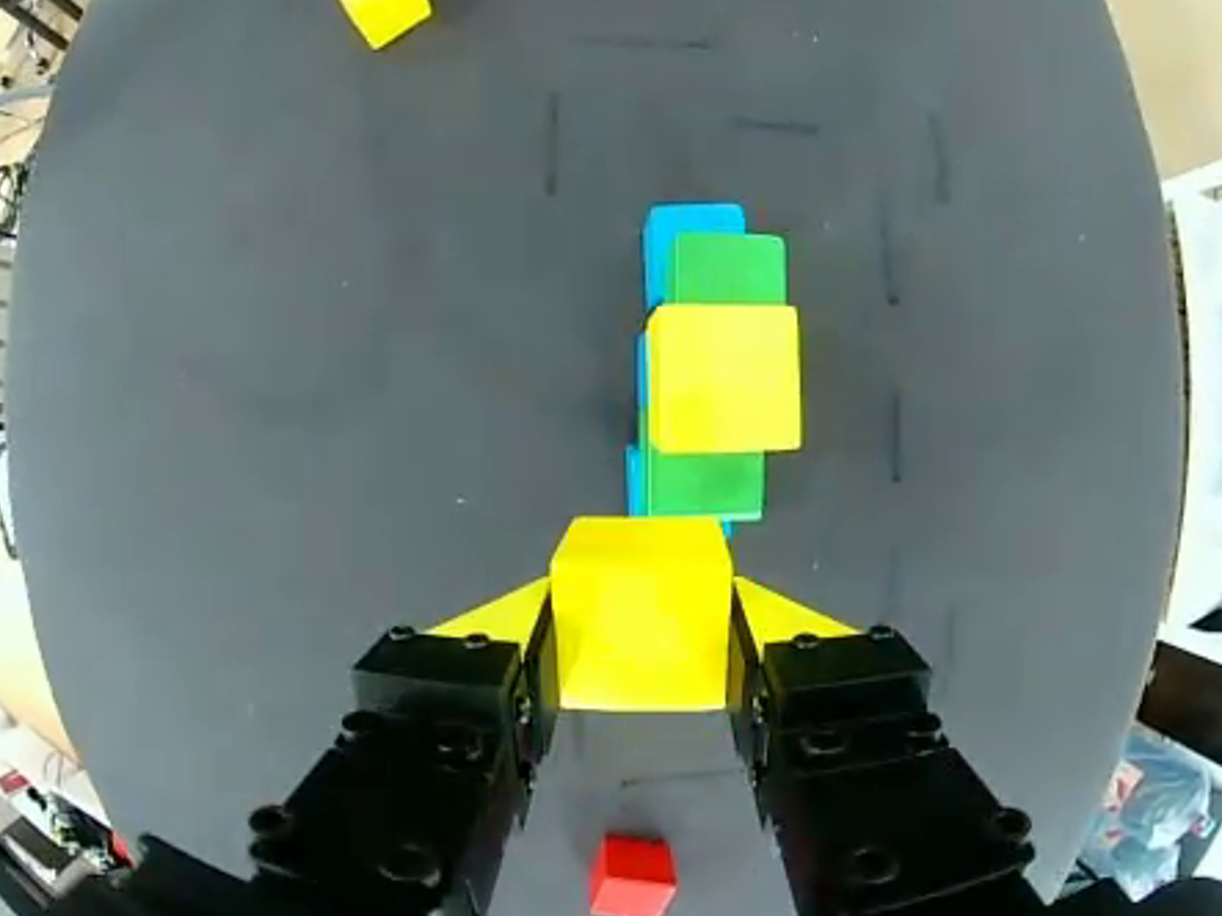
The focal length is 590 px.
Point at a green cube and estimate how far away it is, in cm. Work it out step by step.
Position in the image: (715, 269)
Opposite edges: (671, 267), (784, 267)
Size in the image = 784 − 671 = 113 px
Real size ≈ 3.0 cm
Distance = focal length × real size ÷ size in the image = 590 × 3.0 ÷ 113 = 15.7 cm
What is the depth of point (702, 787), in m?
0.203
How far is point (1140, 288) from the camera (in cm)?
23.4
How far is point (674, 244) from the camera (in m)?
0.150
